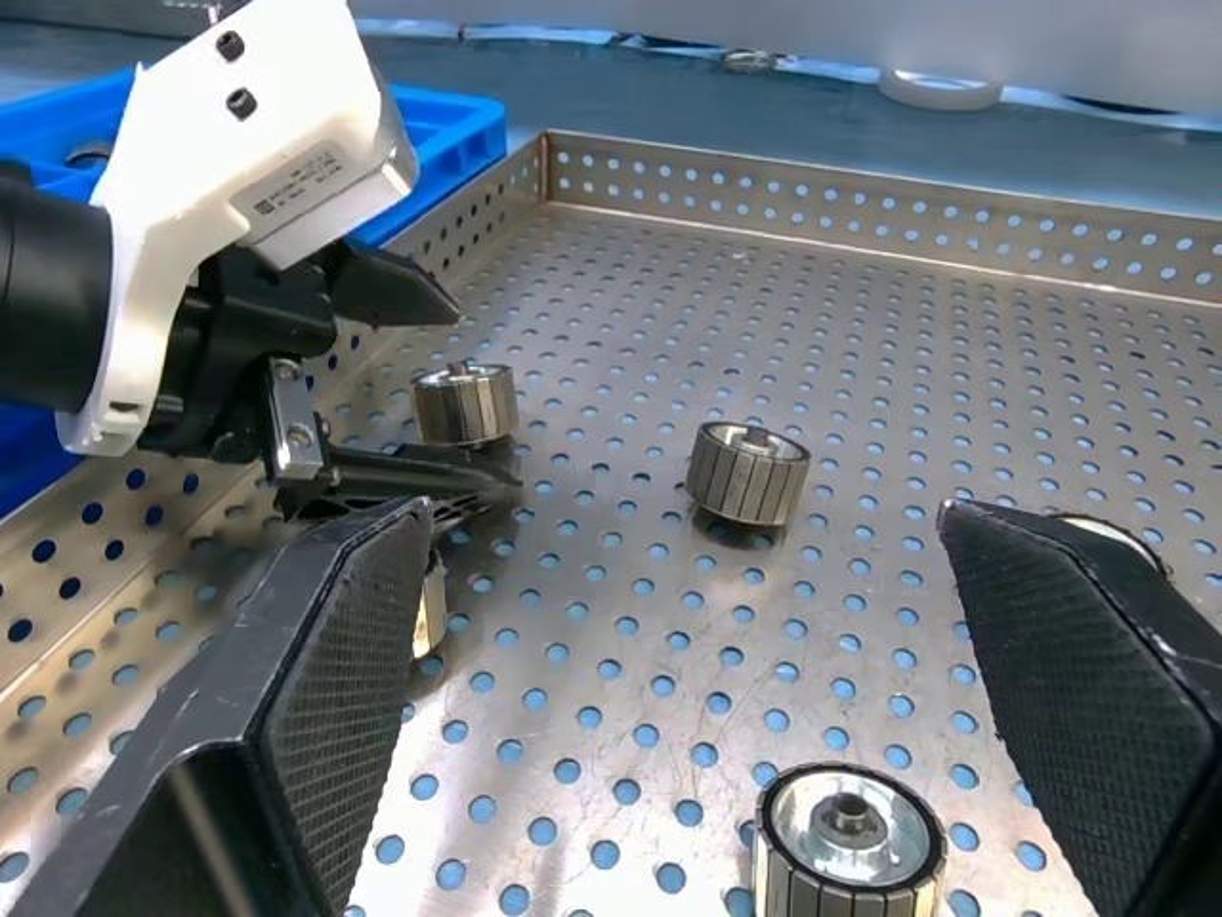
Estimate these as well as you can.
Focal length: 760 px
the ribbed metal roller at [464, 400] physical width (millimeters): 36
